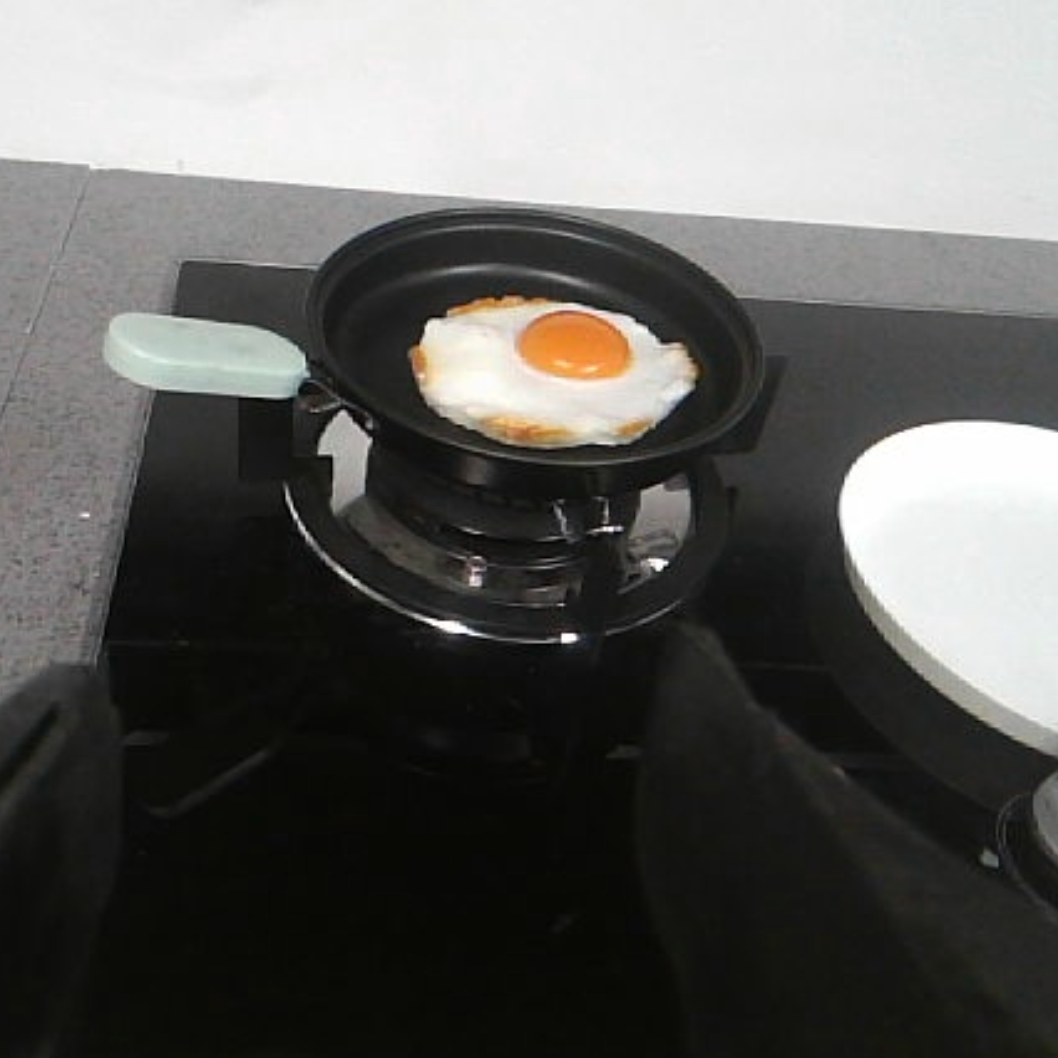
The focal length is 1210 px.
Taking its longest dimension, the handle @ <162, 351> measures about 63 millimeters.
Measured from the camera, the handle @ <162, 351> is 350 millimeters away.
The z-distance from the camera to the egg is 432 millimeters.
